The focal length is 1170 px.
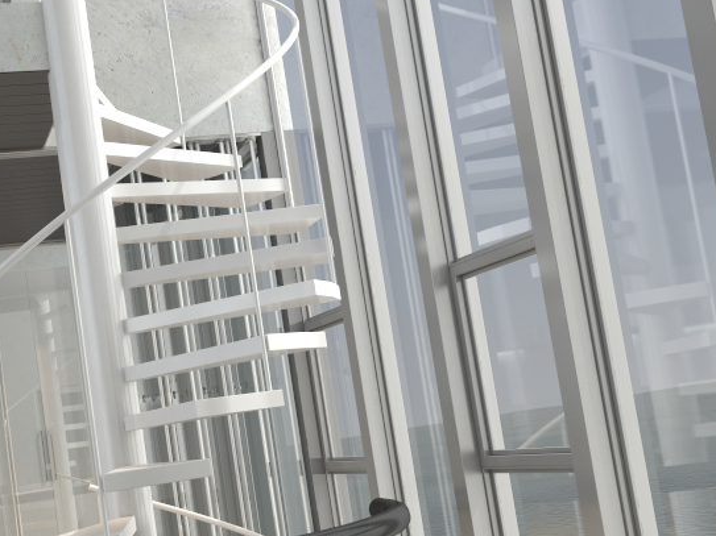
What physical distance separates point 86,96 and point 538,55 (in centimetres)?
195

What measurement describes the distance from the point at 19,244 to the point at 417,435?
4.47 m

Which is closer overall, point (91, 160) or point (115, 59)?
point (91, 160)

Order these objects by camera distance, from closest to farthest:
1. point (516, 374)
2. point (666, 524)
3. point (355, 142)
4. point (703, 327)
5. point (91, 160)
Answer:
point (703, 327)
point (666, 524)
point (516, 374)
point (91, 160)
point (355, 142)

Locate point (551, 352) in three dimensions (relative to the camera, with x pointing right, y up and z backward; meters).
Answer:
(0.67, -0.30, -4.17)

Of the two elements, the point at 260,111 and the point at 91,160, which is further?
the point at 260,111

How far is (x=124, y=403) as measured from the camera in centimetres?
470

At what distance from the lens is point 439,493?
16.8 ft

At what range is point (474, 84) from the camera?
4493 mm

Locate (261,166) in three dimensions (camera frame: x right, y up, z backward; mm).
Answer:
(-543, 570, -6574)

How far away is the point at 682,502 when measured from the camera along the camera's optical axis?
3.57 metres

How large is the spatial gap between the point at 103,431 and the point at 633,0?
259cm

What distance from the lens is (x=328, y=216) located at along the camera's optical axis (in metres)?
5.69

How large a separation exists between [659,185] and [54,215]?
5175 mm

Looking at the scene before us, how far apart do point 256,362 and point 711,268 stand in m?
3.41

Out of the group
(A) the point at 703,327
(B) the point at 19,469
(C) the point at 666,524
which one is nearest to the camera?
(A) the point at 703,327

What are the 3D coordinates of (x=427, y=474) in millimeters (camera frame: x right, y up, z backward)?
(306, -918, -5208)

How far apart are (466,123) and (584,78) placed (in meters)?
0.81

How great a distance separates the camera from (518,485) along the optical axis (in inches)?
176

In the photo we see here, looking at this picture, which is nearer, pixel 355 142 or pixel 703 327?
pixel 703 327

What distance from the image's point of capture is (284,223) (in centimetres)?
510

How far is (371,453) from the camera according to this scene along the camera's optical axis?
549 cm

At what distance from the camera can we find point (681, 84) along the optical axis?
11.2ft
